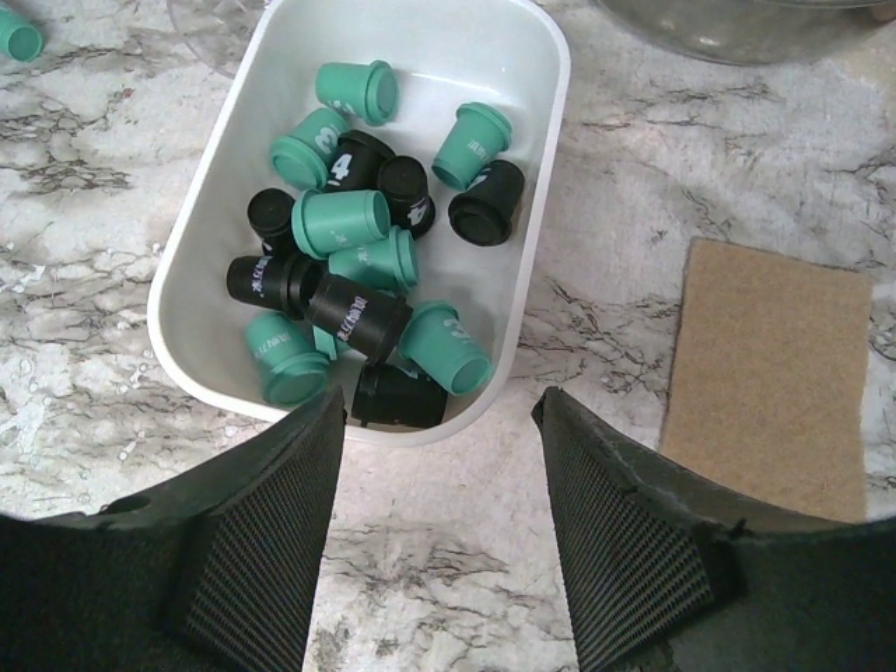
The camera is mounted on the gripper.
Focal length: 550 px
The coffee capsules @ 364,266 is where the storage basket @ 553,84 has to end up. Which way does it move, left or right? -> left
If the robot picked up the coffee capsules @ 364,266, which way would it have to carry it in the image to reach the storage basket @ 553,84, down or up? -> up
